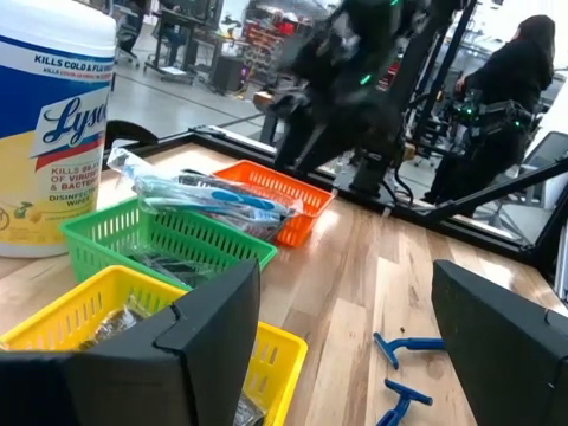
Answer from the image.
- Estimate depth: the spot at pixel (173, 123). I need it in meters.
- Its depth is about 2.865 meters.
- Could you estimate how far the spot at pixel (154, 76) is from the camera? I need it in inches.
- I'd estimate 174.2 inches.
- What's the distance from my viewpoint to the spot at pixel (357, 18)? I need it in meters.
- Its depth is about 0.386 meters.
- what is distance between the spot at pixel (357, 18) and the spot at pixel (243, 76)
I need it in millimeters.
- My estimate is 3893 millimeters.
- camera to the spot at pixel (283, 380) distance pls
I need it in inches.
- The spot at pixel (283, 380) sits about 10.7 inches away.
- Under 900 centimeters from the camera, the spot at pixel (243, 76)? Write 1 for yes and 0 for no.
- 1
